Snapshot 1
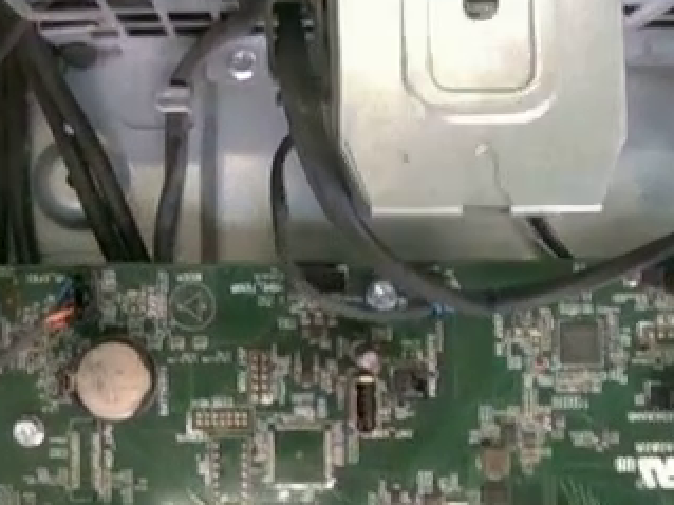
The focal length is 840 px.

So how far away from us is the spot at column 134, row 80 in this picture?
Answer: 23.6 centimetres
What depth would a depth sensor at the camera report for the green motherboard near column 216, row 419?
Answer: 22.1 centimetres
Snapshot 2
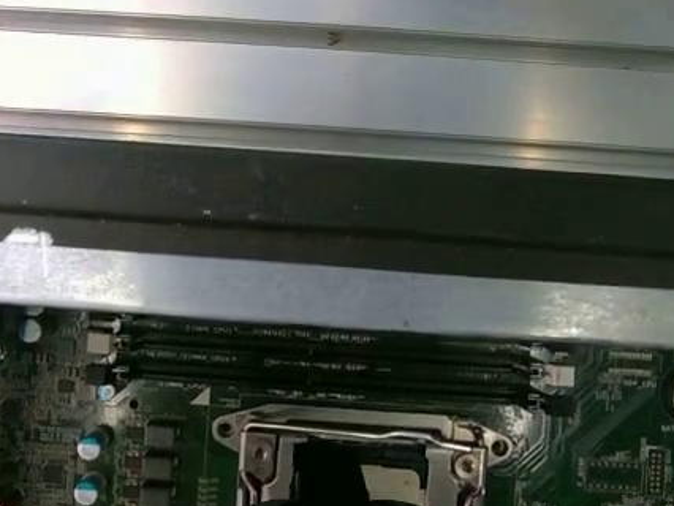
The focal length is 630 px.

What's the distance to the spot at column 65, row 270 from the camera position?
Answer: 6.6 centimetres
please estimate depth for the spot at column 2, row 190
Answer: 6.5 centimetres
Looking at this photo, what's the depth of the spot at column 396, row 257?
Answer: 6.9 centimetres
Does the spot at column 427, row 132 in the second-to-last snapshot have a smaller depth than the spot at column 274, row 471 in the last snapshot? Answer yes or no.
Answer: yes
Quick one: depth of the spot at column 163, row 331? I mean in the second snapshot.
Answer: 21.1 centimetres
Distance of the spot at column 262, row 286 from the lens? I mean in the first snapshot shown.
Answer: 22.2 centimetres
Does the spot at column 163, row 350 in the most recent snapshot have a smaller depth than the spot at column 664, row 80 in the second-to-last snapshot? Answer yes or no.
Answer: yes
